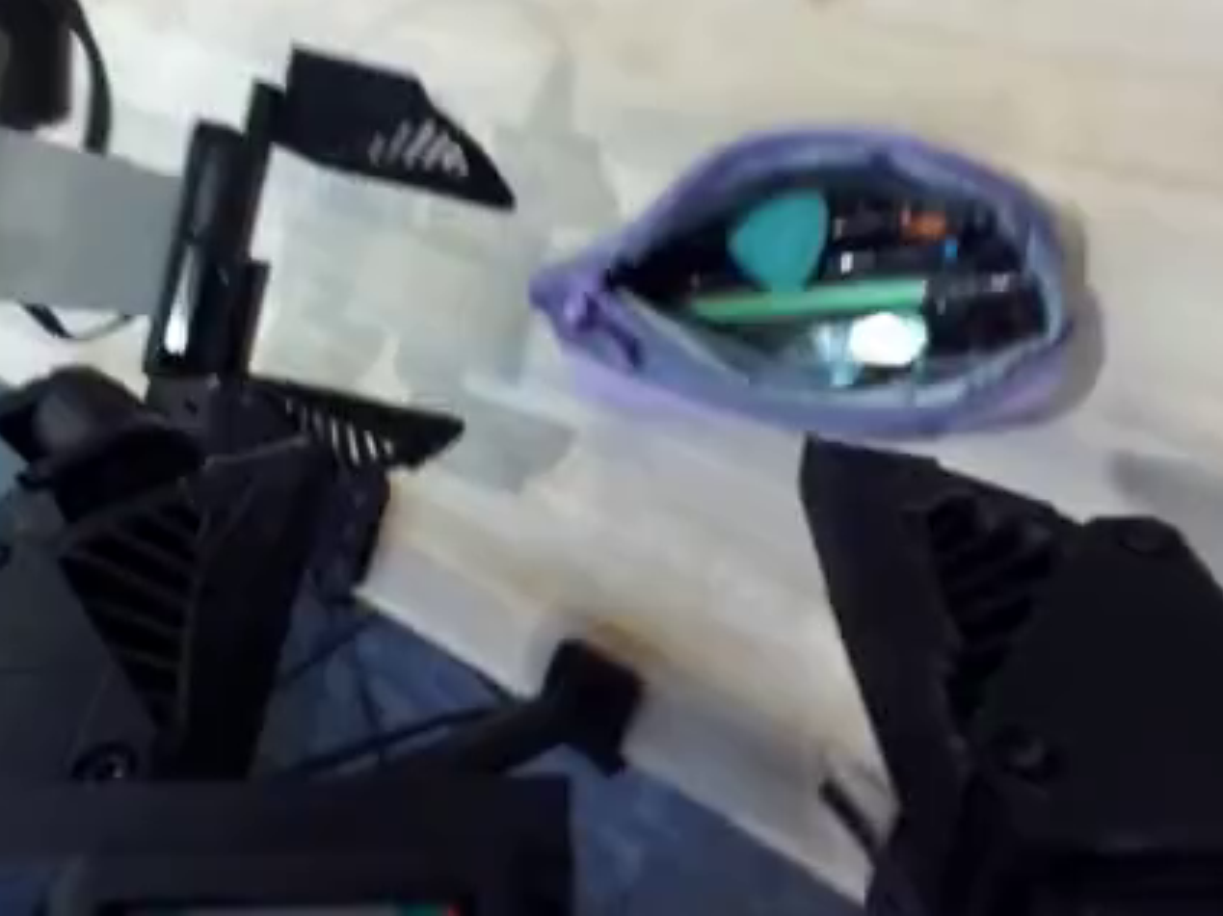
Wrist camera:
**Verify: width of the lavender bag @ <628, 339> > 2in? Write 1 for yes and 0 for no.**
1

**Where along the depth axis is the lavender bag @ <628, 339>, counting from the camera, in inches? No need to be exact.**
17in

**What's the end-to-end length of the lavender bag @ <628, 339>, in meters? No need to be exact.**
0.20m

